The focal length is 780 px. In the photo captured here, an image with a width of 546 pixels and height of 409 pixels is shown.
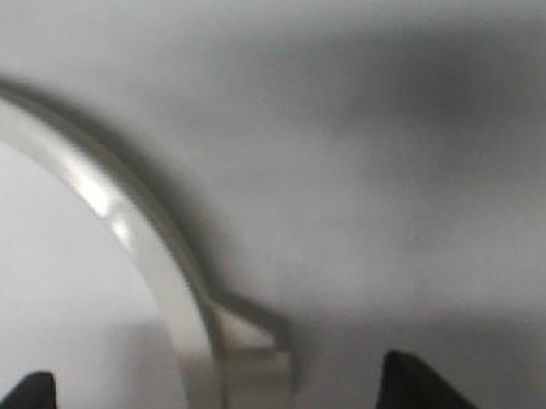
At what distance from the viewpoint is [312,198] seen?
0.472 ft

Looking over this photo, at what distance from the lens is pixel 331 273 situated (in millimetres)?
146

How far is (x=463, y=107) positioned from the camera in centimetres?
14.3

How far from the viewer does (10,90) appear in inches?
5.49

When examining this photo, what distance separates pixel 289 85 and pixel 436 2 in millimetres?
29

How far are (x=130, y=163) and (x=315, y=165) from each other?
3.4 cm

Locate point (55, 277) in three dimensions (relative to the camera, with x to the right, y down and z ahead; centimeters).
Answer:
(-4.1, 1.4, 14.4)

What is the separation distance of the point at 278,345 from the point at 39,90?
2.52 inches

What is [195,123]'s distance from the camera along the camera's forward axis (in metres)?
0.142

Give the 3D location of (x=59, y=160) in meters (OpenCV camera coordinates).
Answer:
(-0.035, -0.007, 0.126)

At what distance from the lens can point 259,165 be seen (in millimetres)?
143

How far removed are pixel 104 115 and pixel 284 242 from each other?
0.040m

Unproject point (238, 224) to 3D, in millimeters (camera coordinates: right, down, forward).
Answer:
(-6, 4, 144)

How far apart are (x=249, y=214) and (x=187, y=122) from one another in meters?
0.020

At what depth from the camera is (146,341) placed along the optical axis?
146 millimetres

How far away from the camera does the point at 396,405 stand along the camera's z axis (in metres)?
0.106

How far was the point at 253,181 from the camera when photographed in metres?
0.143
